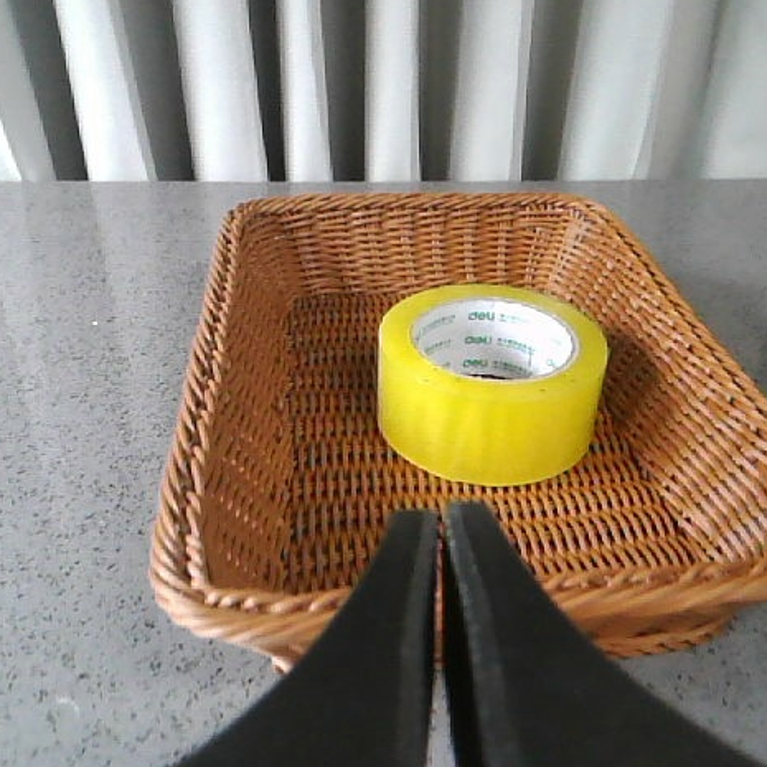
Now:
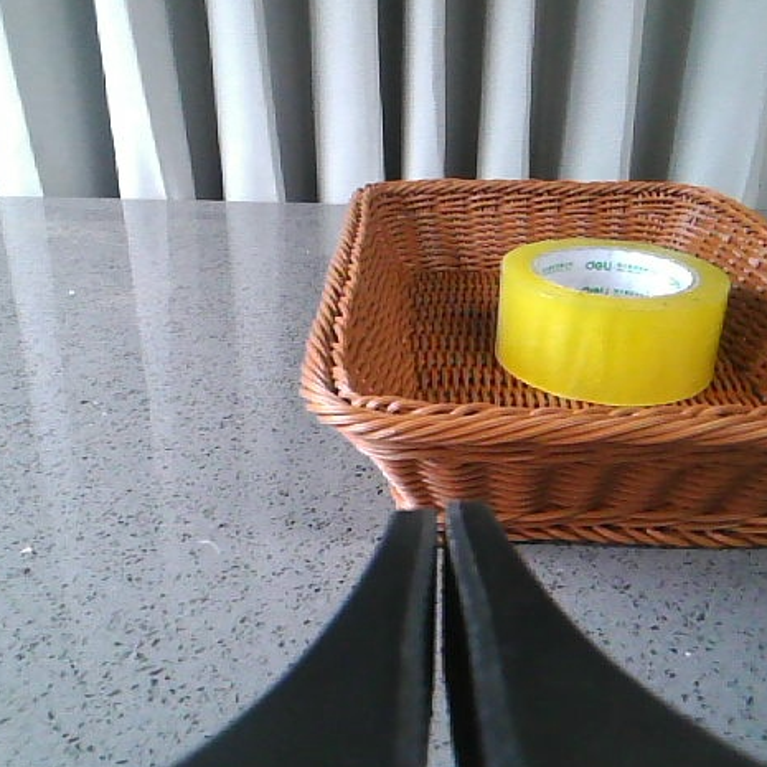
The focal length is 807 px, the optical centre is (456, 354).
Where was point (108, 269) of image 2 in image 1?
out of view
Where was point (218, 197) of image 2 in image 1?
[80, 175]
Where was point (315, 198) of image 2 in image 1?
[190, 174]
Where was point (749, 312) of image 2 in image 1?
[628, 360]
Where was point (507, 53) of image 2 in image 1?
[390, 21]
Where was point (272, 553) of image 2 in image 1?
[137, 710]
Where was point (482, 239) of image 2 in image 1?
[366, 258]
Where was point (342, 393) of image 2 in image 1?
[194, 582]
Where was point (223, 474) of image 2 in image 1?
[84, 601]
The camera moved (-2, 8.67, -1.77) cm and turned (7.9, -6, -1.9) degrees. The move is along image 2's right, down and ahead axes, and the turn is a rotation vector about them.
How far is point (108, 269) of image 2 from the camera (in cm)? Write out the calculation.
In image 1: out of view, so can't triangulate
Depth ≈ 56.9 cm
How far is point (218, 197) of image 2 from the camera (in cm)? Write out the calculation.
In image 1: (80, 175)
Lens distortion: small
With the camera's turn undone = (80, 175) rotated by (-7.9, 6, 1.9) degrees = (189, 284)
Shift in y = 284 - 197 = 87 px
Pixels from centre = 284 - 354 = -70 px
Depth = (focal length × move down - pixels from centre × move ahead) / shift = (807 × 8.67 - (-70) × (-1.77)) / 87 = (6996.69 - 123.9) / 87 = 6872.79 / 87 = 79.0 cm
